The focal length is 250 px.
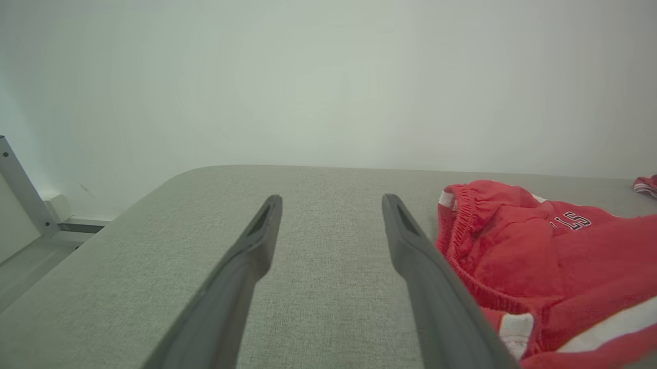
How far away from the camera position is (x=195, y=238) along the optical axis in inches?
11.73

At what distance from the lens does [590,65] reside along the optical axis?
0.531 metres

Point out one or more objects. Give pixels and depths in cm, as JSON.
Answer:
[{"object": "garment", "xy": [543, 266], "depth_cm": 20.9}]

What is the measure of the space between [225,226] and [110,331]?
14.9 cm

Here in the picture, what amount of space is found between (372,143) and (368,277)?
0.457 m

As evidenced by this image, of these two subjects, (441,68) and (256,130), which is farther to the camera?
(256,130)

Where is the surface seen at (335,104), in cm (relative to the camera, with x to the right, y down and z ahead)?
(1.4, -22.0, 60.0)

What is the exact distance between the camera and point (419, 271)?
78mm

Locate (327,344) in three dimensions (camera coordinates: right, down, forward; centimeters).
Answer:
(-0.2, 11.9, 19.5)

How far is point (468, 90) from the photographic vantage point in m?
0.573

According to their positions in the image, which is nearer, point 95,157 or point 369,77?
point 369,77

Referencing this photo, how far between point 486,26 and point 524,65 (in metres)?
0.129

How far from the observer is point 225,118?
0.626 meters

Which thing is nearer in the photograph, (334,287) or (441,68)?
(334,287)

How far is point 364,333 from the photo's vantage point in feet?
0.663

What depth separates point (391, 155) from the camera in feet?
2.145

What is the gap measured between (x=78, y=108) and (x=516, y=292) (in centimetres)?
98.3

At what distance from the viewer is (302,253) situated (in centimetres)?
27.0
